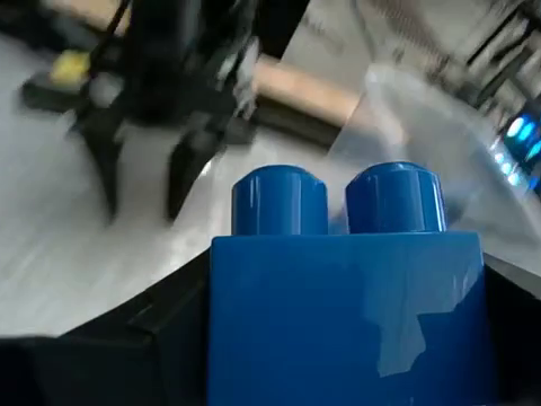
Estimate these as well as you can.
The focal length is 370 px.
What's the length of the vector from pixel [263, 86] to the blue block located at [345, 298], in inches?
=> approx 19.4 inches
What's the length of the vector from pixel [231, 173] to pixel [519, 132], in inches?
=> approx 120.4 inches
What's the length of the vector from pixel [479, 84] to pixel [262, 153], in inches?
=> approx 138.7 inches
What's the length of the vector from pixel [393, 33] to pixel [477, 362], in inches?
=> approx 157.2 inches
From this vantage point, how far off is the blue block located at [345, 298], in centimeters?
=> About 7.4 centimeters from the camera.
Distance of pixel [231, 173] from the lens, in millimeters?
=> Maybe 419 millimeters.
